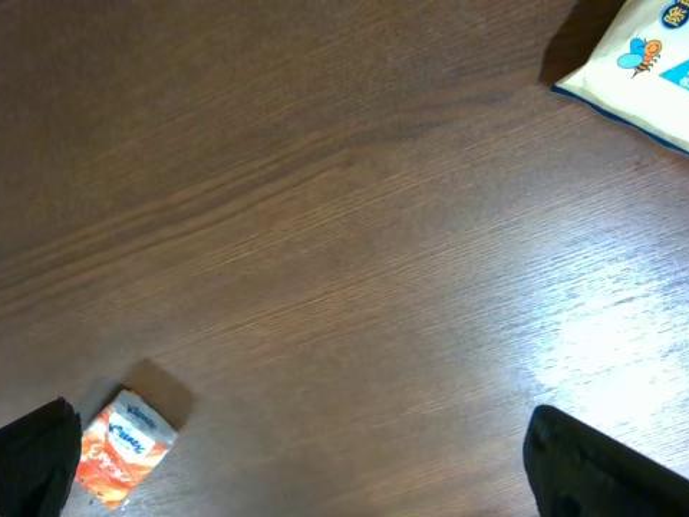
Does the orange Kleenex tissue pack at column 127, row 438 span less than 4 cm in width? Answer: No.
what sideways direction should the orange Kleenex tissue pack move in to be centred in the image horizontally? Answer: right
